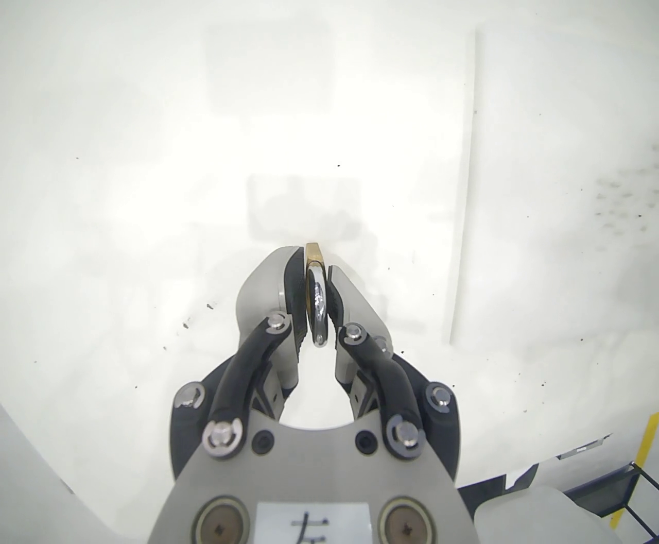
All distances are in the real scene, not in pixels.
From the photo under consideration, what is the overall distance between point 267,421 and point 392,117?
0.507 ft

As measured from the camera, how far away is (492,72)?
129 mm

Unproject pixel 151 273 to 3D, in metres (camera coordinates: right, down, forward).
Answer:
(-0.112, 0.001, 0.159)

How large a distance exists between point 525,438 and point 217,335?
11.70 inches

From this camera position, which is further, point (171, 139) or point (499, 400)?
point (499, 400)

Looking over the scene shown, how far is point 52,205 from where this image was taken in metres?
0.142

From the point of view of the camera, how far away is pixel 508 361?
190 millimetres

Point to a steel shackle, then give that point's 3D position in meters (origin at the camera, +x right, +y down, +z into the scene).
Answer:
(314, 301), at (-0.003, 0.012, 0.103)

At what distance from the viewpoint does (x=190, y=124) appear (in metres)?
0.134

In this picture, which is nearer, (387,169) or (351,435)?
(351,435)

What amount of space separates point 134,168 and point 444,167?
0.183 metres

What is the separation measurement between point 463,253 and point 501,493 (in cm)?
42.8

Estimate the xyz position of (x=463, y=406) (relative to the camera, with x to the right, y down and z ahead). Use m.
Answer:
(0.120, 0.113, 0.203)

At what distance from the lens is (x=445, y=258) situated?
161 millimetres

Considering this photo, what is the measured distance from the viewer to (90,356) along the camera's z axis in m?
0.176

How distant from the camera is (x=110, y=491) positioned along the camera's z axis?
225mm

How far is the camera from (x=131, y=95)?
0.128m

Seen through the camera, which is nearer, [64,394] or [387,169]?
[387,169]
